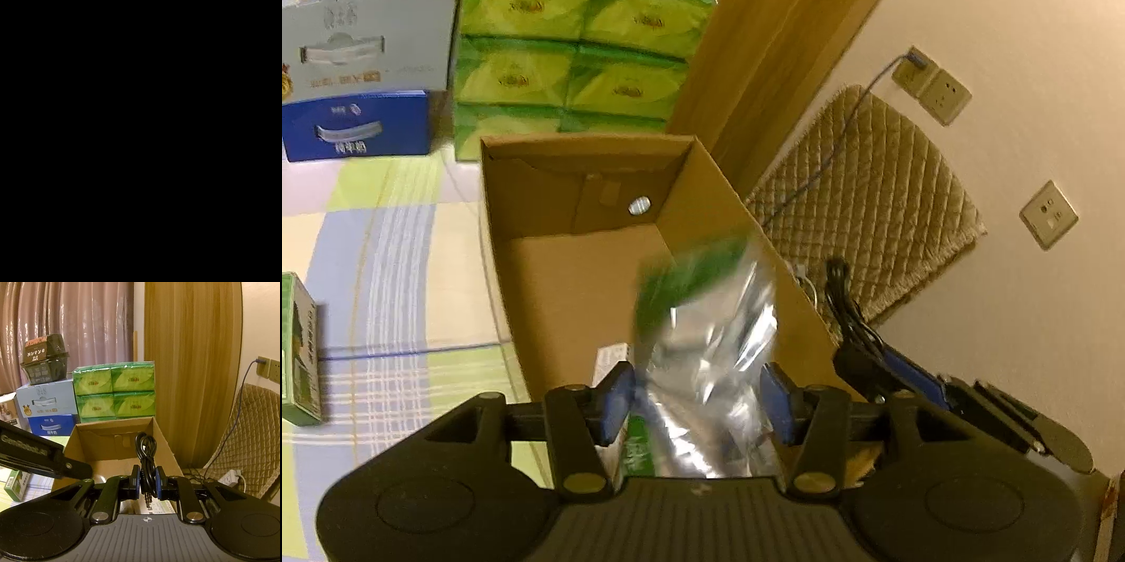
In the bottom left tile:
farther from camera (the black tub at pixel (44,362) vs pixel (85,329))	pixel (85,329)
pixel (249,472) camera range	54.0 cm
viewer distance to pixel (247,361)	62.7 cm
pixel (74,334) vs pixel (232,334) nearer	pixel (232,334)
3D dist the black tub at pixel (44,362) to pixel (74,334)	108.0 cm
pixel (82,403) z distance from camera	51.5 cm
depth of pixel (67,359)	51.4 cm
